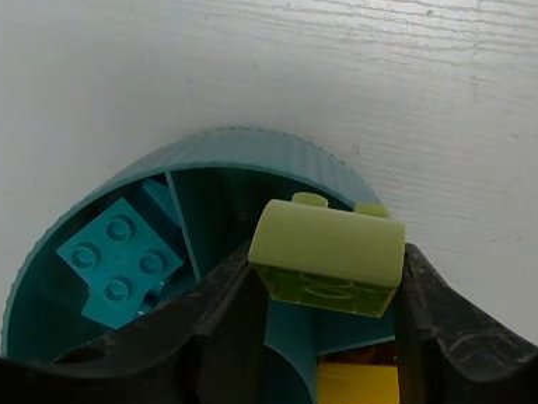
Laying a cloth over one half of the frame, left or right, which half leaves the part of the teal bowl at 55,258 uncovered?
Answer: right
Numbering the items starting from the image's right edge, which gets number 1, the yellow brick at 355,389 or the cyan brick at 123,256?
Answer: the yellow brick
A crop window starts centred on the image; to move it farther from the yellow brick at 355,389, should it slide right or left?
Answer: left
If the picture were mirrored vertically, on which side of the lime brick at 328,256 would the cyan brick at 123,256 show up, right or left?
Answer: left
